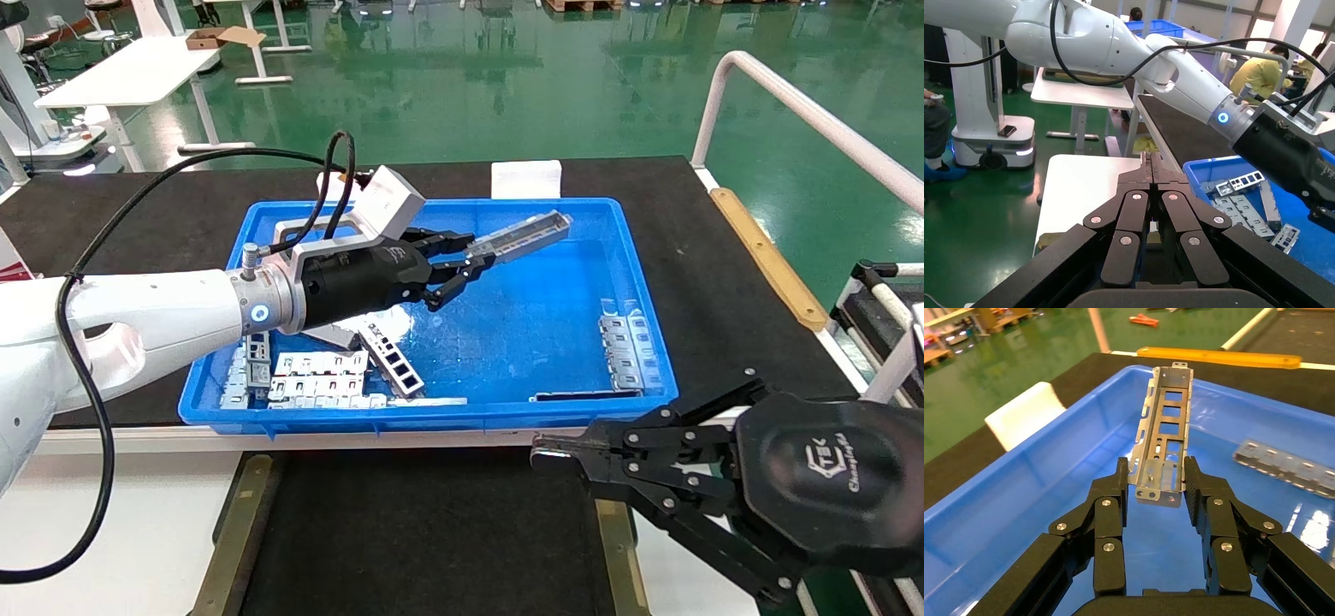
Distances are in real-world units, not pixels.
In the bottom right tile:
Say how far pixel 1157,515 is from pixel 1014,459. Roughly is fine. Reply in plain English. Around 6 in.
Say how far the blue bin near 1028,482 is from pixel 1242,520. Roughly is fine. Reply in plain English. Around 10 in.
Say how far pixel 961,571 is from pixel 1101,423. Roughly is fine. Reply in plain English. Around 9 in.
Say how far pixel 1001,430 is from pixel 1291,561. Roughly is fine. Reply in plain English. Around 16 in.
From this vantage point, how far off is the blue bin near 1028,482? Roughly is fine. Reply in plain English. That's 13 in.
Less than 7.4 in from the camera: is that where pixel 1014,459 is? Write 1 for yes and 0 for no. 0
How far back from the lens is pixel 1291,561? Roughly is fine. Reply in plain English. Maybe 3 in.
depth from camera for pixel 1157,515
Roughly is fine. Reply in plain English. Maybe 12 in.
